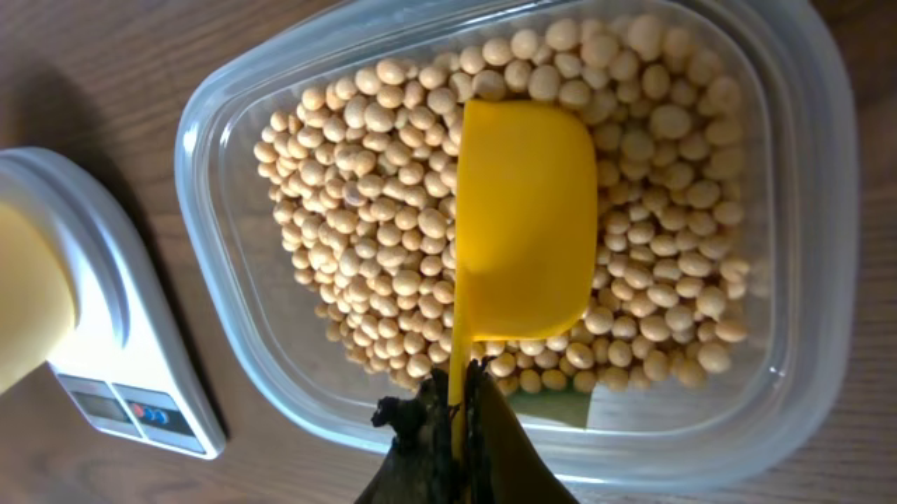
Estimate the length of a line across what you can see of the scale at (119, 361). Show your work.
Actual size ≈ 21.8 cm
Edge pixels: (30, 149), (155, 445)
Size in the image = √((155 − 30)² + (445 − 149)²) = 321 px
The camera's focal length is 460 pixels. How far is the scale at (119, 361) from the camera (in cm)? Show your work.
Depth = focal length × actual size / size in the image = 460 × 21.8 / 321 = 31.2 cm
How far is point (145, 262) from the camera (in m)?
0.268
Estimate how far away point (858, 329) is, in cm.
13.8
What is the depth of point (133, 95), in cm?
23.8
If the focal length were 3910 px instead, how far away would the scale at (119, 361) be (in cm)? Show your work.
Depth = focal length × actual size / size in the image = 3910 × 21.8 / 321 = 265.5 cm
